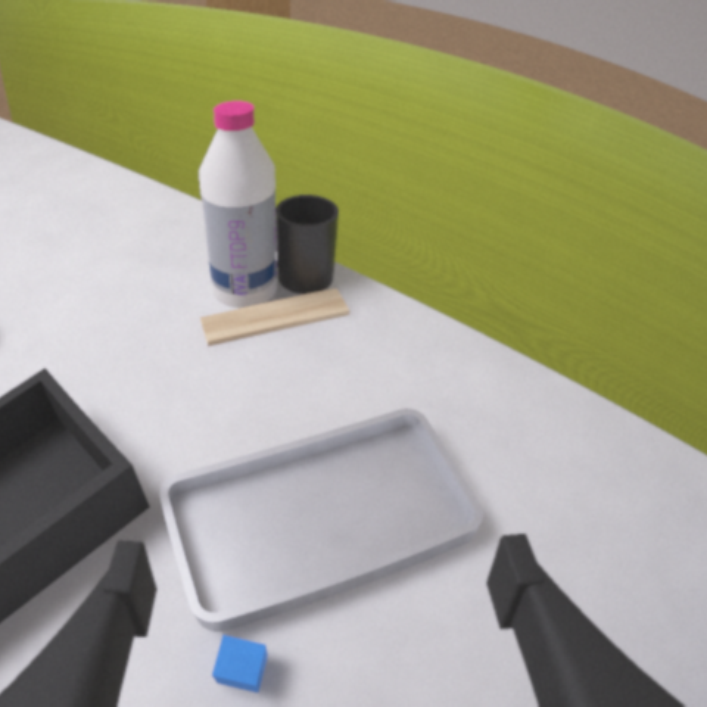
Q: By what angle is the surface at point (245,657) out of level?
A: 0°
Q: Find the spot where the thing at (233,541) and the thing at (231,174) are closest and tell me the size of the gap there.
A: 160 mm
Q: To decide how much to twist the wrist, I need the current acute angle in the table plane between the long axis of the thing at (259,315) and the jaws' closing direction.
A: 18°
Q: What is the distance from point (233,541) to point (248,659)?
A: 83 mm
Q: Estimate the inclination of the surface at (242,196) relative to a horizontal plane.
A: 90°
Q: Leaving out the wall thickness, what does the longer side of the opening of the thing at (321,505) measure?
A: 177 mm
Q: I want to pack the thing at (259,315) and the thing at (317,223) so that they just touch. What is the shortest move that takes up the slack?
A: 5 mm
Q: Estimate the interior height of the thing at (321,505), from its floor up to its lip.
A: 15 mm
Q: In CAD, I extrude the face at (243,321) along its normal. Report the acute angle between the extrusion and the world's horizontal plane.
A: 90°
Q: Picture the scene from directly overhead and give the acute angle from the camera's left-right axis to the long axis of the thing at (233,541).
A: 24°
